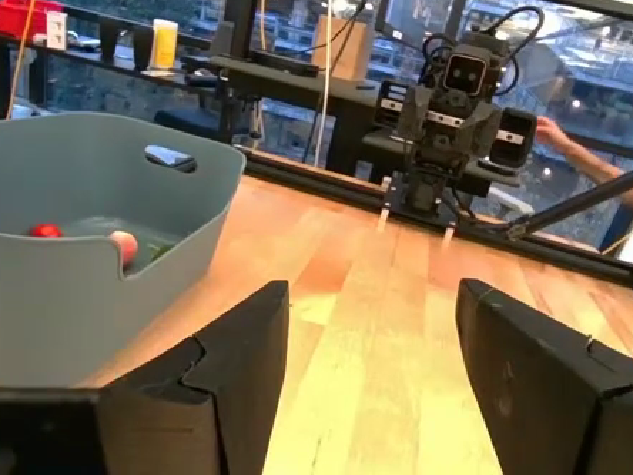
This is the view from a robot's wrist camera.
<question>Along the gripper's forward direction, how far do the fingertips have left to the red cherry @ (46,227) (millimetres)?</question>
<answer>302 millimetres.</answer>
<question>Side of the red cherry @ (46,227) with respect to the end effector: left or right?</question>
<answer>Left.</answer>
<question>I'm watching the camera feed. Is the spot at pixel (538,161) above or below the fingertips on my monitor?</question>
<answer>Above.</answer>
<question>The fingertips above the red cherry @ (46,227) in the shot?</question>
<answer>No.</answer>
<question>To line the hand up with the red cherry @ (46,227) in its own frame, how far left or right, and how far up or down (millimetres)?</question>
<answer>Left 270 millimetres, down 94 millimetres.</answer>
